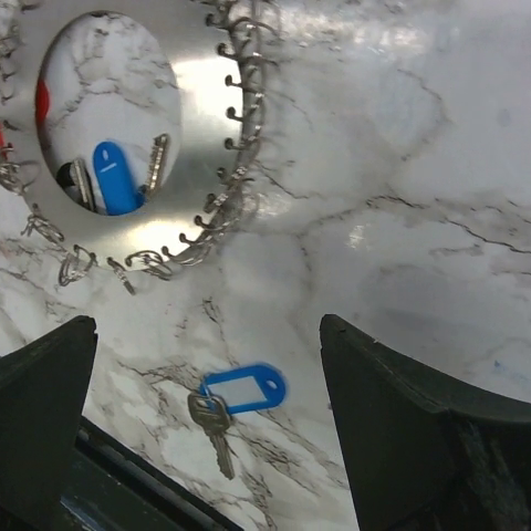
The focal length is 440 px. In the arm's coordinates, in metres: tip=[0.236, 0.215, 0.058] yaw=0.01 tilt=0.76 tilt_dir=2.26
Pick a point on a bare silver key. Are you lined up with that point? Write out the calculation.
Bare silver key: pixel (209, 409)
Spot straight below the gripper: (263, 285)
Gap right in the image ≈ -0.029 m
Gap up in the image ≈ -0.073 m
Image right, in the arm's axes = (cos(yaw), sin(yaw)) = (cos(0.01), sin(0.01)) = (1.000, 0.010)
Image up, in the arm's axes = (-sin(yaw), cos(yaw)) = (-0.010, 1.000)
Move = gap right * image right + gap up * image up = -0.029 * (1.000, 0.010) + (-0.073) * (-0.010, 1.000) = (-0.028, -0.073) m
New position = tip + move = (0.236, 0.215) + (-0.028, -0.073) = (0.208, 0.142) m
Length of the move = sqrt((-0.028)^2 + (-0.073)^2) = 0.078 m
Lined up (within 0.02 m)? 0.078 >= 0.02, so no
